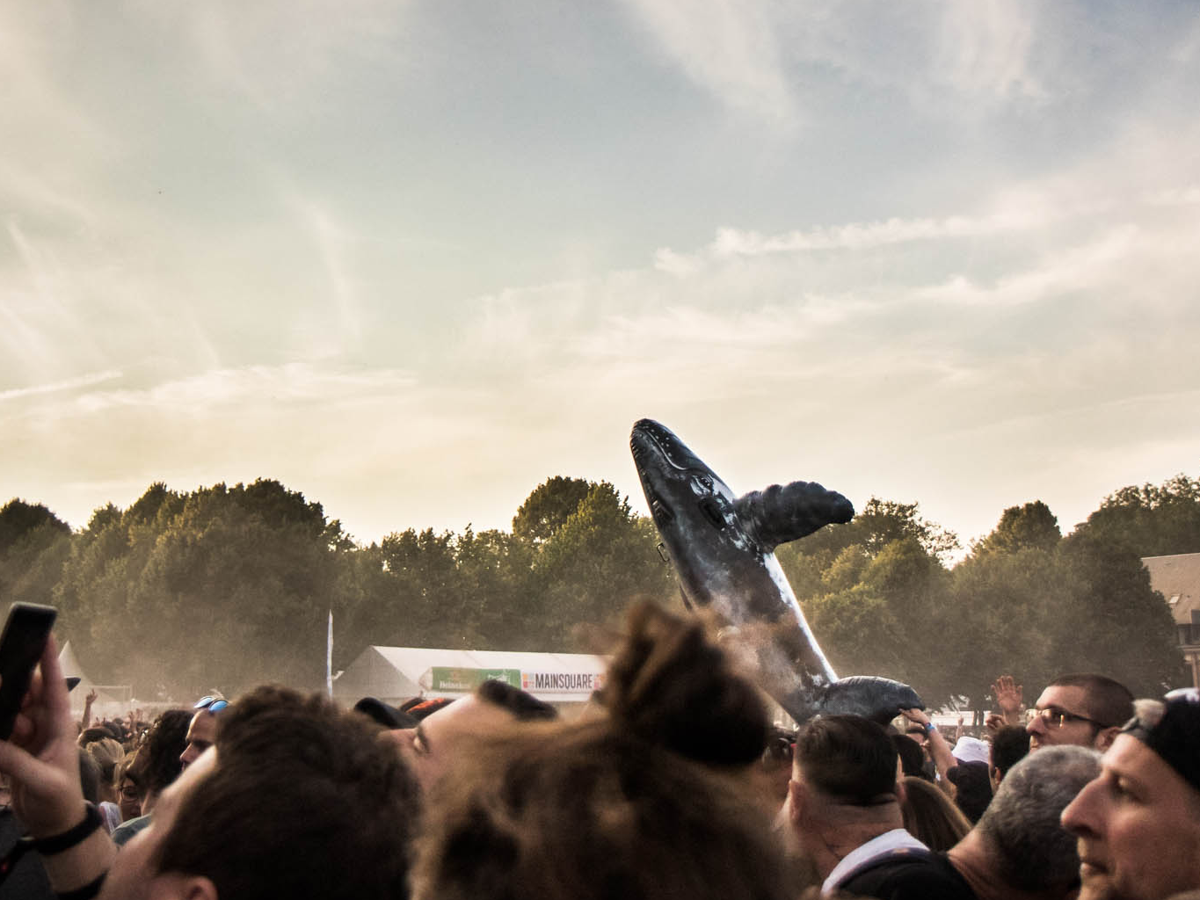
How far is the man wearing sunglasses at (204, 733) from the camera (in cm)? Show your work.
Edge pixels: (211, 696), (182, 771)
Physical span ≈ 37.8 cm
Span in pixels = √((211 − 182)² + (771 − 696)²) = 80 px
Focal length ≈ 1280 px
Depth = focal length × physical span / span in pixels = 1280 × 37.8 / 80 = 604.8 cm
